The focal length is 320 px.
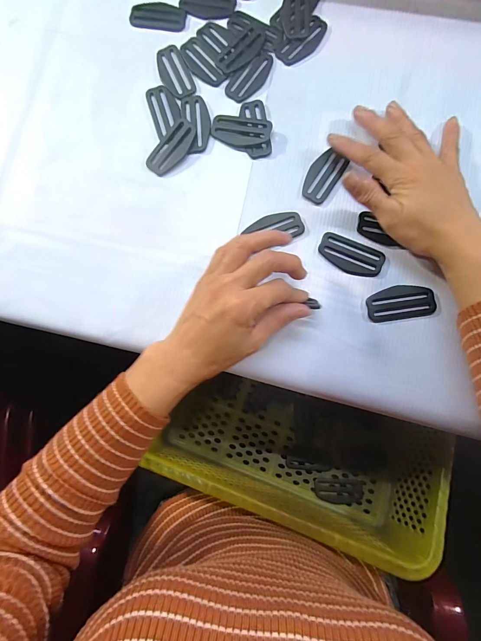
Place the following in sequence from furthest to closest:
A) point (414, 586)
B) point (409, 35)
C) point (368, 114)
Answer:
1. point (414, 586)
2. point (409, 35)
3. point (368, 114)

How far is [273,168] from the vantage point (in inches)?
12.39

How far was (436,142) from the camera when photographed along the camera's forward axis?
1.013 ft

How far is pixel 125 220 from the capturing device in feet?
1.040

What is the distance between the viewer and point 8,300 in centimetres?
31.5

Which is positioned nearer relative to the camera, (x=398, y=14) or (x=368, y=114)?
(x=368, y=114)

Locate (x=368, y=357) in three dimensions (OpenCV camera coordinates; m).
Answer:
(0.113, 0.033, 0.286)

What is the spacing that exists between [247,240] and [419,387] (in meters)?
0.196

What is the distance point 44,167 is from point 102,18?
0.180 m

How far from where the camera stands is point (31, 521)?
23.3 centimetres

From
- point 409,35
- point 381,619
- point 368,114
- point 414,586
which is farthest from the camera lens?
point 414,586

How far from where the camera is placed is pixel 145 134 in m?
0.328

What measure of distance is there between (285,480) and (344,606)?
0.765 feet

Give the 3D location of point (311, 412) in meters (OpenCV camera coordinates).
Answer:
(0.100, 0.130, 0.453)

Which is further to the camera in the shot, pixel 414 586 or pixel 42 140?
pixel 414 586

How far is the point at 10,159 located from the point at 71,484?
326mm

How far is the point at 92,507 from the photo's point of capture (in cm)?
25.2

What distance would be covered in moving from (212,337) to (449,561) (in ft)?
1.486

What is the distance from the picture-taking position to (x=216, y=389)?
0.475 meters

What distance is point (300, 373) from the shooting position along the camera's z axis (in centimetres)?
29.1

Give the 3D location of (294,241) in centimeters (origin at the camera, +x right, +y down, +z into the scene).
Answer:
(5.1, -7.4, 30.4)

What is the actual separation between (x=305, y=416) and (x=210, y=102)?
39.5cm
